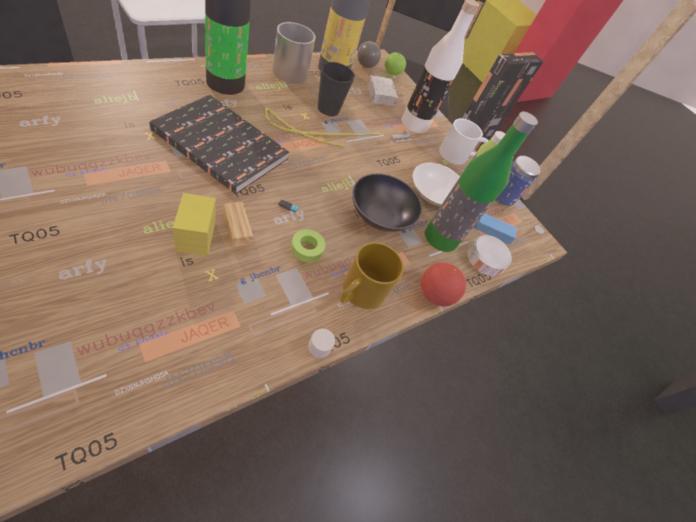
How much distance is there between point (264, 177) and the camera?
820 mm

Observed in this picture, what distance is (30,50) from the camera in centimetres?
155.0

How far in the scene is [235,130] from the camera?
846 mm

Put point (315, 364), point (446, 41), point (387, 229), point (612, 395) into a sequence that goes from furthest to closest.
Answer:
point (612, 395), point (446, 41), point (387, 229), point (315, 364)

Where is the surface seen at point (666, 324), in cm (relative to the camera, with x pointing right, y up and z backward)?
(170.6, -33.8, -217.9)

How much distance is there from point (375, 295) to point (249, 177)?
1.117 feet

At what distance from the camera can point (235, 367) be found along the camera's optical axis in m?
0.593

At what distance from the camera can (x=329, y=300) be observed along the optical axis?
69.8cm

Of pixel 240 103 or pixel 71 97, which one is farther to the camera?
pixel 240 103

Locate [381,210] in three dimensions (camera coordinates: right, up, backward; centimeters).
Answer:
(7.0, 10.4, -84.9)

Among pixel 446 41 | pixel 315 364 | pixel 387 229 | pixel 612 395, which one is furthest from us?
pixel 612 395

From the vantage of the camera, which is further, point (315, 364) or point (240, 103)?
point (240, 103)

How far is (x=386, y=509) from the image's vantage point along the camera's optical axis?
1324 millimetres

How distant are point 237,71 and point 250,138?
0.588 ft

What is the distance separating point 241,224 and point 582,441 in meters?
1.677

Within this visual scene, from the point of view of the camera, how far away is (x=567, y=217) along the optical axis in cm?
248.2

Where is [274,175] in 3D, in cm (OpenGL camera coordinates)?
(-15.0, 17.5, -83.1)

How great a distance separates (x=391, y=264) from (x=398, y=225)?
0.148m

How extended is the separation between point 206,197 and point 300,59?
19.83 inches

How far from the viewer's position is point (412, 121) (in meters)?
1.029

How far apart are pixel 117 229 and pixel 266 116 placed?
1.380 ft

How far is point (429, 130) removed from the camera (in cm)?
107.1
